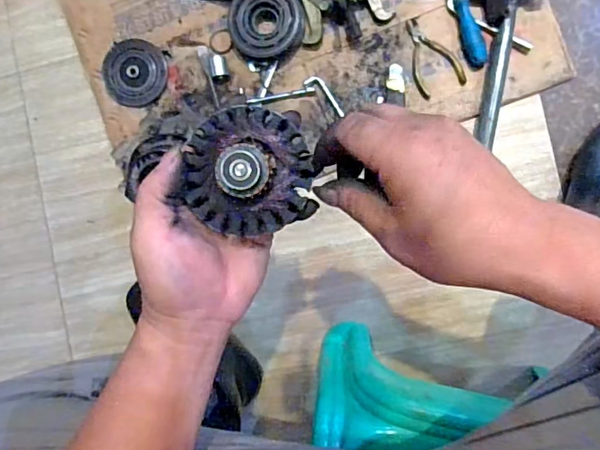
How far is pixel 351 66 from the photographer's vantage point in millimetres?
744

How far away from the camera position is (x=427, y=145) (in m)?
0.232

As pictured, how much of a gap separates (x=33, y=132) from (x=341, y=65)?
1.718 ft

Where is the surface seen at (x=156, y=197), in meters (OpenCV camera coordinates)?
(-0.081, -0.017, 0.288)

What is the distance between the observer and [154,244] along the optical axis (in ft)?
0.948

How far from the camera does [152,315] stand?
0.301 metres

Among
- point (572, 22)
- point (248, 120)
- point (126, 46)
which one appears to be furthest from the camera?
point (126, 46)

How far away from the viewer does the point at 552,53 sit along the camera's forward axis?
0.689 metres

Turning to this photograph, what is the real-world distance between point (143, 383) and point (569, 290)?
23.8 cm

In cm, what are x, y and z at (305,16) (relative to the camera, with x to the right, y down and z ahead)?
(0.9, -31.8, 73.6)

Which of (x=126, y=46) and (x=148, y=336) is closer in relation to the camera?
(x=148, y=336)

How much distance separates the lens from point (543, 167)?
72.9 cm

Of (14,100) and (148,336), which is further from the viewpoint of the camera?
(14,100)

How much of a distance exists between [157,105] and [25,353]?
1.540 ft

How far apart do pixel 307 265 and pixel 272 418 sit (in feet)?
0.801

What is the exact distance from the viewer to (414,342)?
77.7 centimetres

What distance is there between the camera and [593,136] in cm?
68.0

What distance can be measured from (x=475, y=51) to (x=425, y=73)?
2.97 inches

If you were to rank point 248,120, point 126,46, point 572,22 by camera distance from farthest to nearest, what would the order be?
1. point 126,46
2. point 572,22
3. point 248,120

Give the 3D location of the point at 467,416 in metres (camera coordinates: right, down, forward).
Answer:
(0.184, 0.207, 0.555)

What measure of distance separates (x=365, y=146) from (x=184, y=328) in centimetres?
15.5

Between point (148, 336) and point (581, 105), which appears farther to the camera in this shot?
point (581, 105)

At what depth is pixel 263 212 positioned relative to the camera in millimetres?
305
